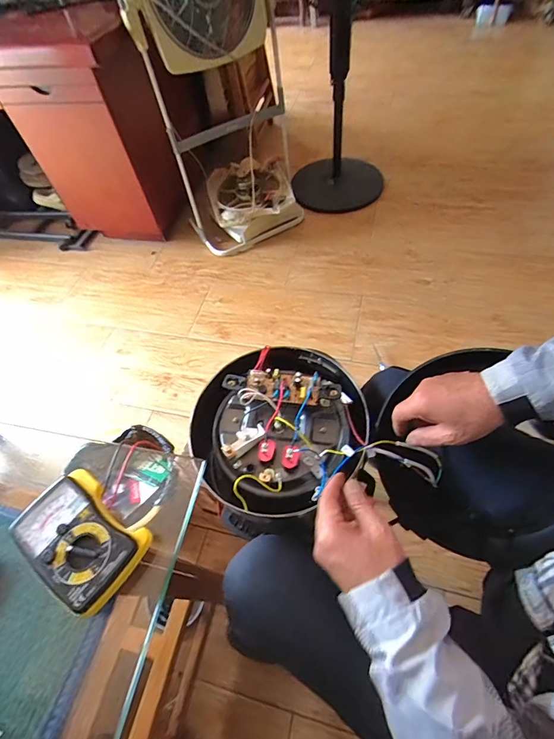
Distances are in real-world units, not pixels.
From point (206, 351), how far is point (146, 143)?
783mm

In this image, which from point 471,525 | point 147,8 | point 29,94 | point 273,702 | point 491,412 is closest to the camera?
point 491,412

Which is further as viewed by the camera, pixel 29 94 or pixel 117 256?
pixel 117 256

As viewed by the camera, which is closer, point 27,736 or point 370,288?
point 27,736

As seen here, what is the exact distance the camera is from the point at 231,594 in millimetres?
476

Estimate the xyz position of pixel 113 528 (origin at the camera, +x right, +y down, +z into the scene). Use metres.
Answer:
(-0.149, 0.144, 0.336)

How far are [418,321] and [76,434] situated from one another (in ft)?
3.998

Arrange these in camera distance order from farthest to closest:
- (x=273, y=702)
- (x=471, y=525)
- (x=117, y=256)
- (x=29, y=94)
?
(x=117, y=256) → (x=29, y=94) → (x=273, y=702) → (x=471, y=525)

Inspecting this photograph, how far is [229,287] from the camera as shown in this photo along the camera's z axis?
59.71 inches

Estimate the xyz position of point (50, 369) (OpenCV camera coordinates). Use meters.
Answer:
(-0.835, -0.001, 1.363)

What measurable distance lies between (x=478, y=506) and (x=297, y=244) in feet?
4.378

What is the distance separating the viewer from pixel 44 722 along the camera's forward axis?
0.974 feet

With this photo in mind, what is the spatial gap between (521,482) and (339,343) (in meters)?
0.850

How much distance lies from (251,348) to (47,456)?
0.737m

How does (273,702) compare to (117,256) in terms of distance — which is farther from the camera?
(117,256)

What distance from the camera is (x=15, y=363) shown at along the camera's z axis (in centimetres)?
137.4

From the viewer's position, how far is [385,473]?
551 mm

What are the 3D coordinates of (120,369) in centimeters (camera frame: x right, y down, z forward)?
(-56.5, 0.1, 133.6)

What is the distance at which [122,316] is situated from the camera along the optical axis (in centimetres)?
147.8

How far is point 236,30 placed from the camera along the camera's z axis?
1.202 metres

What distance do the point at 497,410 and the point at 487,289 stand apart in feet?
3.785

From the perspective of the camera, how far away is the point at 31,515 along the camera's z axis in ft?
1.150

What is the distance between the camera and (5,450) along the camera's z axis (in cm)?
116.8
